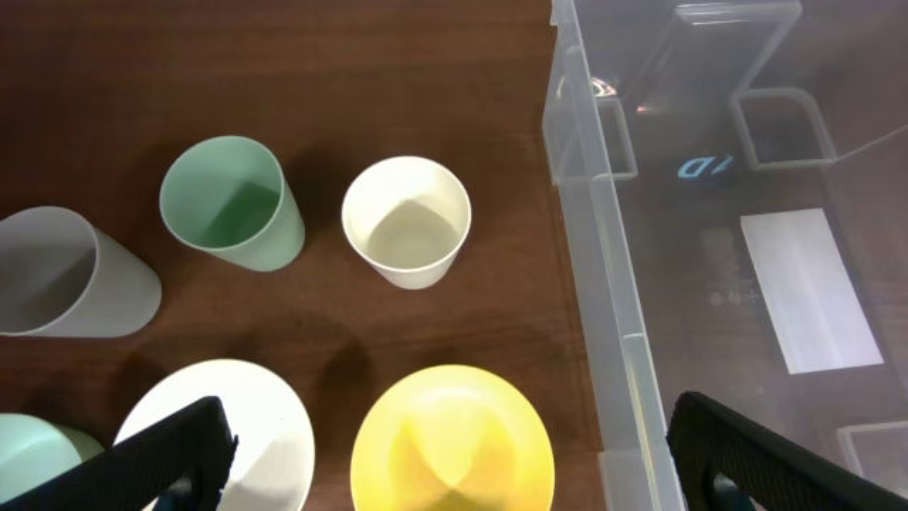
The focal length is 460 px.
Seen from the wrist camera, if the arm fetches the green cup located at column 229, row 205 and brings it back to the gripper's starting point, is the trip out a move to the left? yes
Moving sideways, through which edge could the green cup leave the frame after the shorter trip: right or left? left
